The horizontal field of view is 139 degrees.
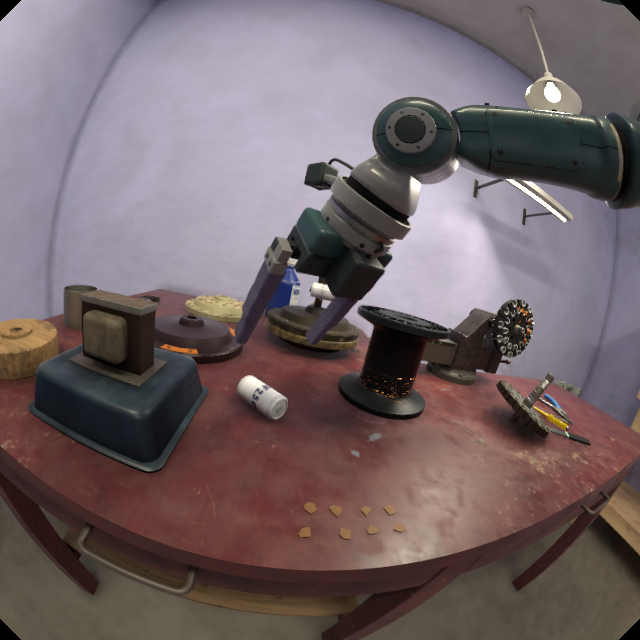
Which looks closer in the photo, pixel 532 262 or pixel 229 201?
pixel 229 201

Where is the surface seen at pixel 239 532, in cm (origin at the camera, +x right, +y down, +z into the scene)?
(-5.9, 15.7, 14.4)

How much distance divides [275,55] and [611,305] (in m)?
2.684

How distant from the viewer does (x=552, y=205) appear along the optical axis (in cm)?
70.9

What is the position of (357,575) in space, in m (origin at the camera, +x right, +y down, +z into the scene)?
(0.028, 0.192, 0.131)

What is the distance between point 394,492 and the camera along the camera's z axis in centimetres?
21.7

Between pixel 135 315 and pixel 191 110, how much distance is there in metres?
1.099

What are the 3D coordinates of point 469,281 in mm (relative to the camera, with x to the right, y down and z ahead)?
(654, -168, 1020)

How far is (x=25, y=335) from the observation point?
20.2cm

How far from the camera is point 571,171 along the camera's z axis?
0.295 feet

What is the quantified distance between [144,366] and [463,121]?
342 mm

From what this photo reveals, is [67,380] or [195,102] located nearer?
[67,380]

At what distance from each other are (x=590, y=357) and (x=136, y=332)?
8.128 ft

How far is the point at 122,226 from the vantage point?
84.5 centimetres

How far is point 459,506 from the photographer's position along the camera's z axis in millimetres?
197

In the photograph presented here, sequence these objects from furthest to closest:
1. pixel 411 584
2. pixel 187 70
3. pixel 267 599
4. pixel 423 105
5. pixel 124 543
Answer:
pixel 187 70 > pixel 267 599 > pixel 411 584 > pixel 124 543 > pixel 423 105

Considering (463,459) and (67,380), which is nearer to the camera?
(67,380)

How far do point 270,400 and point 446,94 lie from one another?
1.435 meters

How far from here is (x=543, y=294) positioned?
42.27 inches

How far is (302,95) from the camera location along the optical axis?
2.620 feet

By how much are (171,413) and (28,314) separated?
1.374 meters

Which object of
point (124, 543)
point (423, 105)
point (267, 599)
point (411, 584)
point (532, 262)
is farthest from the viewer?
point (532, 262)

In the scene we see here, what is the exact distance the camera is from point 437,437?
33.3 cm
